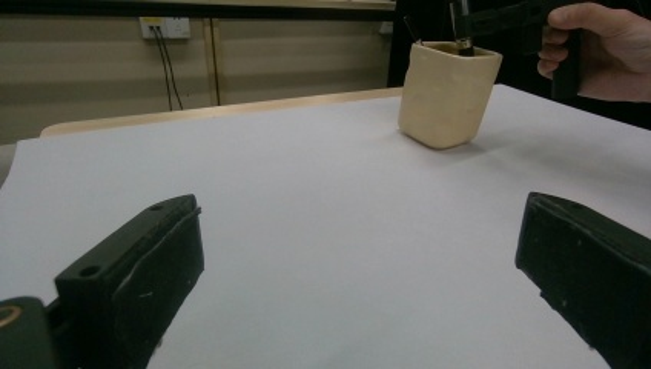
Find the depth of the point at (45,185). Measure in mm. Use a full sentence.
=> The camera sees the point at (45,185) at a depth of 283mm.
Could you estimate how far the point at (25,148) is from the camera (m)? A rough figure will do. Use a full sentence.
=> Relative to the camera, the point at (25,148) sits at a depth of 0.33m.
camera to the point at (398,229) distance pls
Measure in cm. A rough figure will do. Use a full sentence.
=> The depth of the point at (398,229) is 27cm.
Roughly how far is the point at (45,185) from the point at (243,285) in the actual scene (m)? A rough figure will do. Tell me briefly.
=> Straight-line distance, the point at (45,185) to the point at (243,285): 0.21m.
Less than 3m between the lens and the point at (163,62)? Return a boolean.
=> True
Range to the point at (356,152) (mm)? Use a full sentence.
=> The point at (356,152) appears at a camera distance of 379mm.
